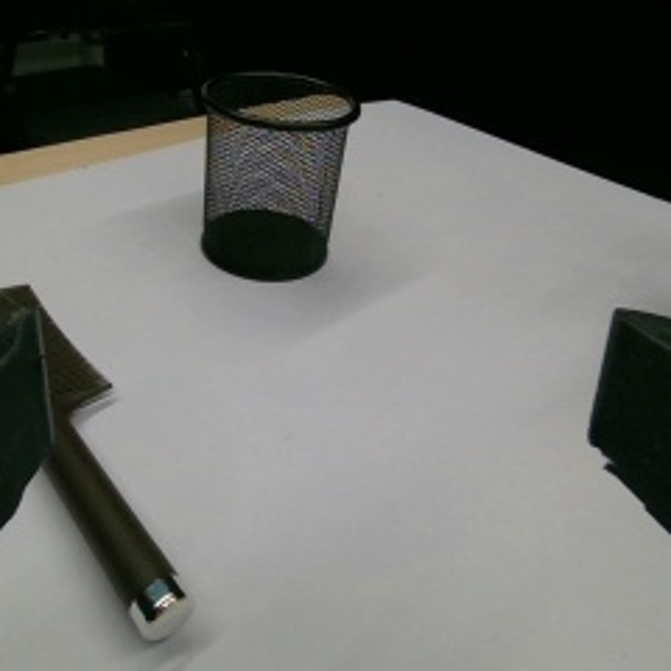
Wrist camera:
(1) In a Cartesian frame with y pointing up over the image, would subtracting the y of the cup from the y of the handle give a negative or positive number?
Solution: negative
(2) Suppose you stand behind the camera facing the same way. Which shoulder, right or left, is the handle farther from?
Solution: right
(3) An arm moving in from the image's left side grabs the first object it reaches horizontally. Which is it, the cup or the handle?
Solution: the handle
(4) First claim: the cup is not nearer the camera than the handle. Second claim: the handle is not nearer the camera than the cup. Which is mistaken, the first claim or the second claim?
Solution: the second claim
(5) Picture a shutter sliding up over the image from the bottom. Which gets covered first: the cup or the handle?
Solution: the handle
